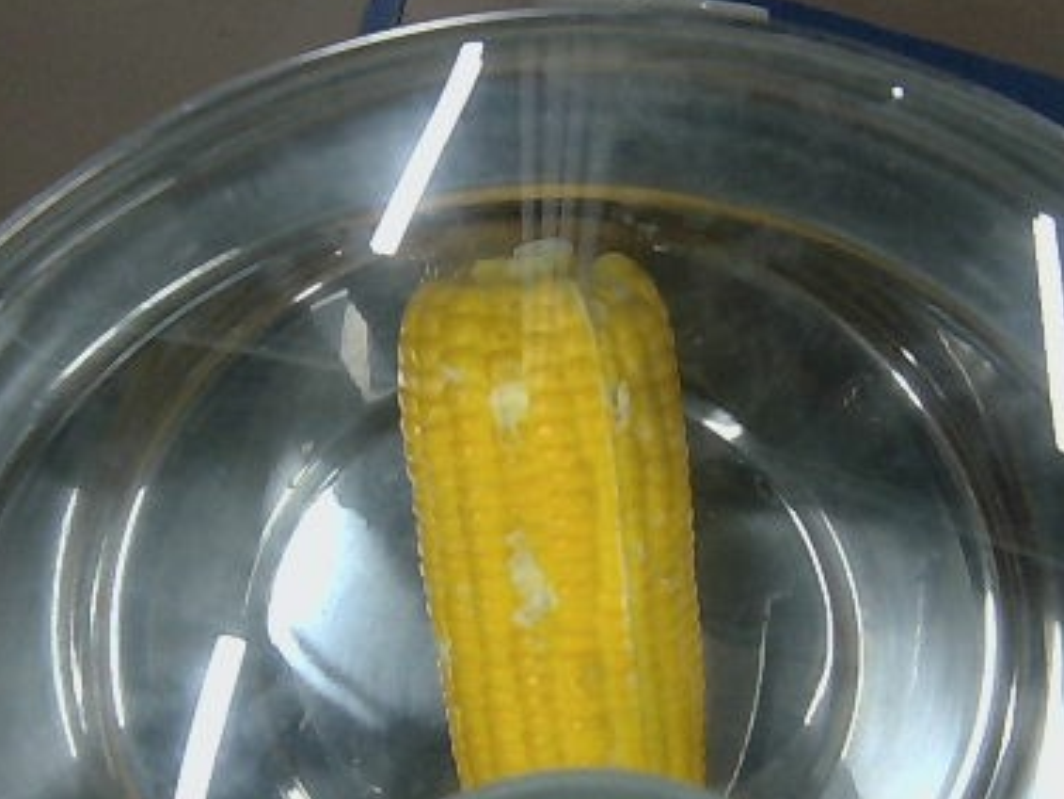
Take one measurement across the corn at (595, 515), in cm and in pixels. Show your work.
Physical size: about 5.0 cm
Edge pixels: (419, 535), (694, 504)
Size in the image = sqrt((694 - 419)^2 + (535 - 504)^2) = 277 px
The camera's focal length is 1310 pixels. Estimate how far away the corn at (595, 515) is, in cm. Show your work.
Distance from the camera = focal length * physical size / size in the image = 1310 * 5.0 / 277 = 23.6 cm
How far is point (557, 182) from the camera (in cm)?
19.5
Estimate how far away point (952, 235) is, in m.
0.179
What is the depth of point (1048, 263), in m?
0.176
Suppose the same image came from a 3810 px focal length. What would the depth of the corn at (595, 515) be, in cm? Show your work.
Distance from the camera = focal length * physical size / size in the image = 3810 * 5.0 / 277 = 68.8 cm
